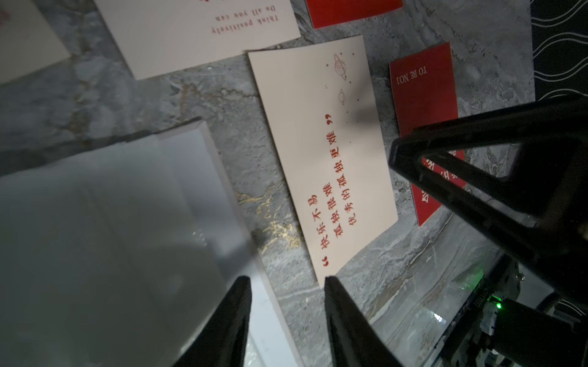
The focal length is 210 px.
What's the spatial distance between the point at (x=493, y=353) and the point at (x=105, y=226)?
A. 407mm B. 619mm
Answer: A
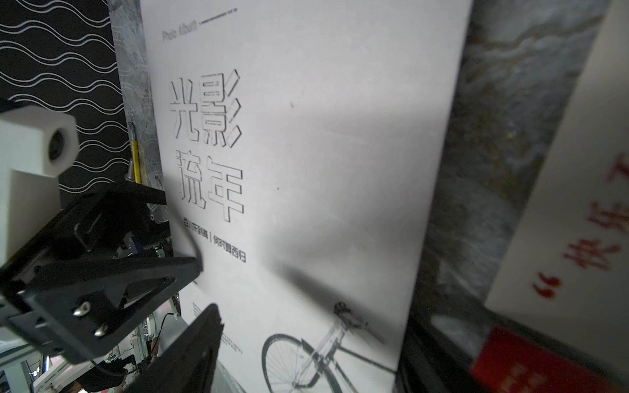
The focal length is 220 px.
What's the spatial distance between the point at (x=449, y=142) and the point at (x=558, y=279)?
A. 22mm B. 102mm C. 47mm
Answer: C
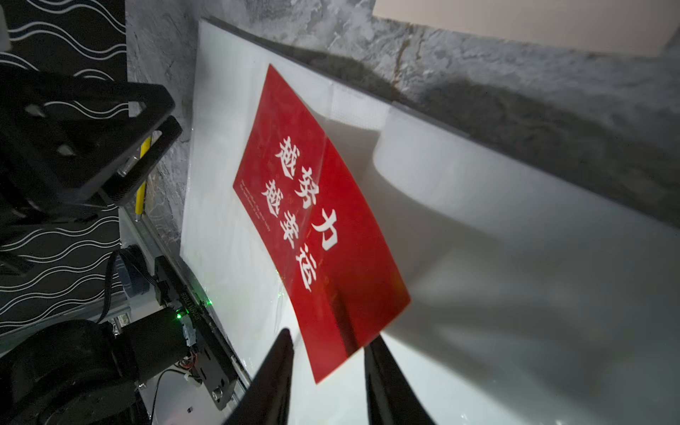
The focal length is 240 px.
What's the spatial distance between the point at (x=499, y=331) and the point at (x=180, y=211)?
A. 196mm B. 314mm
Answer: B
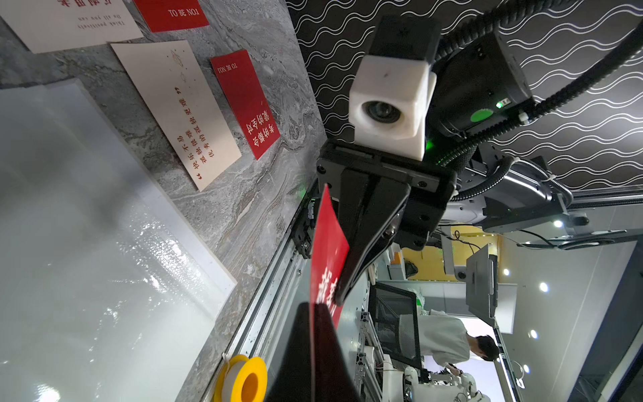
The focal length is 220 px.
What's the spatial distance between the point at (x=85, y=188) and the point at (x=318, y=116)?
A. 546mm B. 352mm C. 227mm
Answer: A
